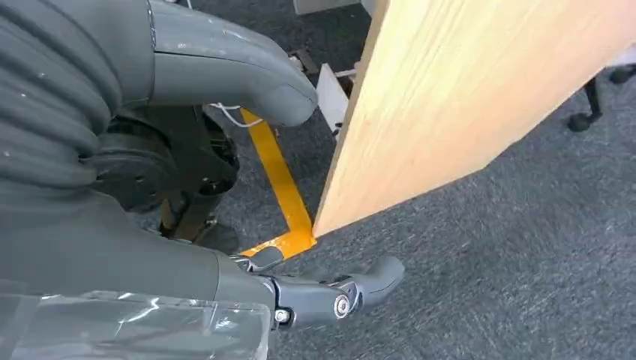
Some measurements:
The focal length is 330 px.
Give me the range from the camera to the surface at <599, 305>.
83.4 centimetres.
Give me the range from the camera to the surface at <610, 103>.
118.5 centimetres.
Give me the range from the camera to the surface at <343, 29>.
119.0 centimetres.
Give me the range from the camera to the surface at <413, 31>.
31.9 centimetres.
Give me the range from the camera to the surface at <307, 231>.
80.6 centimetres.
Give me the range from the camera to the surface at <586, 124>.
105.8 centimetres.
What depth would a depth sensor at the camera report for the surface at <400, 197>?
82.8 centimetres.
Between the surface at <599, 305> and the surface at <413, 31>, what's the distance?
94.3 centimetres.
